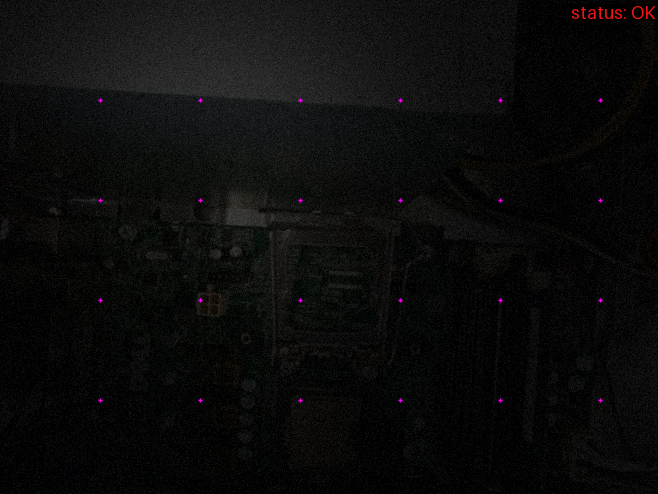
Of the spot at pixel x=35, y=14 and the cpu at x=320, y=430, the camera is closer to the spot at pixel x=35, y=14.
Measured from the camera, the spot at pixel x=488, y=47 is 65 millimeters away.
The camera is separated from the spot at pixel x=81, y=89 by 68 millimeters.
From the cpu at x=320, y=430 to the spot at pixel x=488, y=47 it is 172 millimeters.
